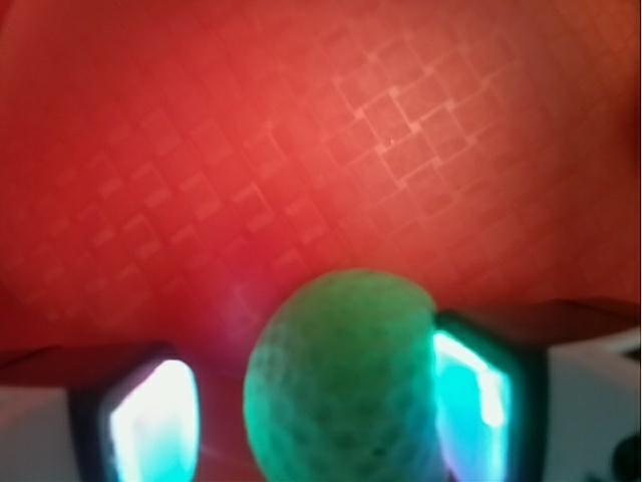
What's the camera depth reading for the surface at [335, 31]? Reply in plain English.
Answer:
It's roughly 8.0 cm from the lens.
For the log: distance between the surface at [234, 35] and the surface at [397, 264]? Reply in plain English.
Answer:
Somewhere around 7.1 cm.
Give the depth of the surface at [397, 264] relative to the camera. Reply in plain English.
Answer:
It's roughly 8.5 cm from the lens.
